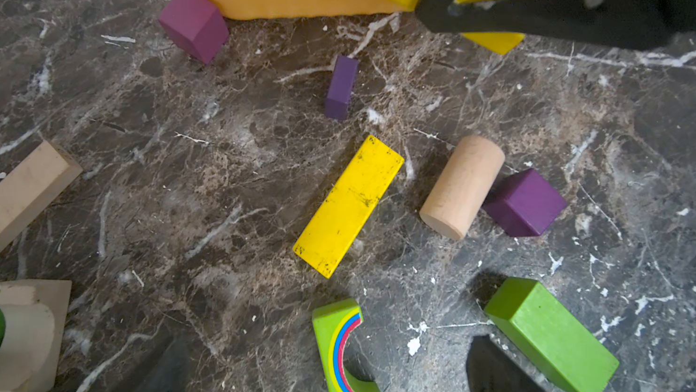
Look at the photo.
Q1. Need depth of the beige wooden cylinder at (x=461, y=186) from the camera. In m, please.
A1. Along the camera's viewing axis, the beige wooden cylinder at (x=461, y=186) is 0.197 m out.

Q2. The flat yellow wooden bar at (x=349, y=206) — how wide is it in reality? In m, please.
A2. The estimated width of the flat yellow wooden bar at (x=349, y=206) is 0.029 m.

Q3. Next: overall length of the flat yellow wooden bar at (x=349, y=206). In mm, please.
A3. Measured along its longest side, the flat yellow wooden bar at (x=349, y=206) is about 89 mm.

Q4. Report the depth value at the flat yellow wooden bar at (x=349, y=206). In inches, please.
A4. From where the picture was taken, the flat yellow wooden bar at (x=349, y=206) is about 8.1 in away.

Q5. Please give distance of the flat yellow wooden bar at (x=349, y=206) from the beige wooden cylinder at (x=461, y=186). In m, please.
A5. Taking depth into account, the flat yellow wooden bar at (x=349, y=206) and the beige wooden cylinder at (x=461, y=186) are 0.071 m apart.

